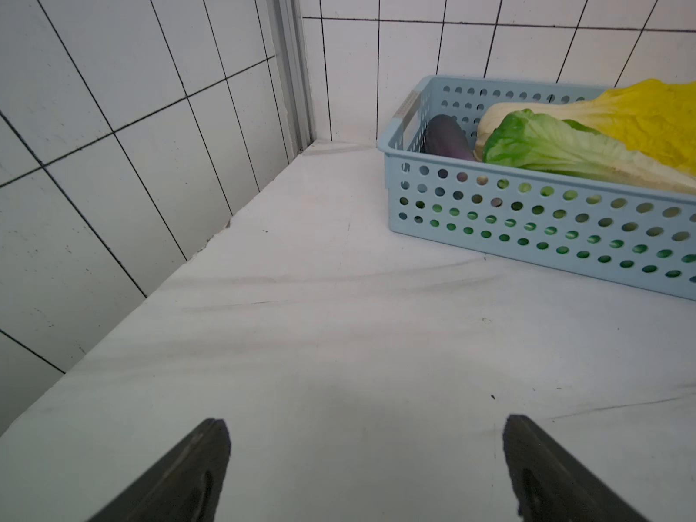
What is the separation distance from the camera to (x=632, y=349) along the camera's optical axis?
19.3 centimetres

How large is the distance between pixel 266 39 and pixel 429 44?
215mm

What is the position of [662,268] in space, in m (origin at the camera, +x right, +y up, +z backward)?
(0.229, -0.005, -0.209)

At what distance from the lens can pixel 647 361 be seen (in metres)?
0.188

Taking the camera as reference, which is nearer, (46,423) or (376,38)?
(46,423)

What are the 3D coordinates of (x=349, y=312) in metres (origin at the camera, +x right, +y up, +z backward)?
(0.001, -0.037, -0.220)

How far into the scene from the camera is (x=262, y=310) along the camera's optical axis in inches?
8.87

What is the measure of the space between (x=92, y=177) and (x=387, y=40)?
14.14 inches

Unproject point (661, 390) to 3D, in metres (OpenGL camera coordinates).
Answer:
(0.193, -0.075, -0.176)

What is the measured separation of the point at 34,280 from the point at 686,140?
54.6cm

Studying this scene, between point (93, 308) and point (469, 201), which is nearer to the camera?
point (469, 201)

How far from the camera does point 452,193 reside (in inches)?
9.22

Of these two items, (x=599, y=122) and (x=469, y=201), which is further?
(x=599, y=122)

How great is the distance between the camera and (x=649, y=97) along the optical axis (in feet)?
0.880

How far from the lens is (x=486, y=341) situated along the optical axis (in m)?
0.201

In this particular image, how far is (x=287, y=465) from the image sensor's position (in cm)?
15.8

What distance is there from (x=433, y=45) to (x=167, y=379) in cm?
42.5

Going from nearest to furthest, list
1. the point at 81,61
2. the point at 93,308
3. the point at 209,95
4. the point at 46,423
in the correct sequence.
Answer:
the point at 46,423, the point at 81,61, the point at 93,308, the point at 209,95

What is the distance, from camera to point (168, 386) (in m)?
0.189

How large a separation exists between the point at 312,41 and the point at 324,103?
0.075m

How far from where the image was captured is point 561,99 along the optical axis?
0.330 m

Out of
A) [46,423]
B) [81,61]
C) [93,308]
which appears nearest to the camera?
[46,423]

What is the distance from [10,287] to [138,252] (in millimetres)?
97
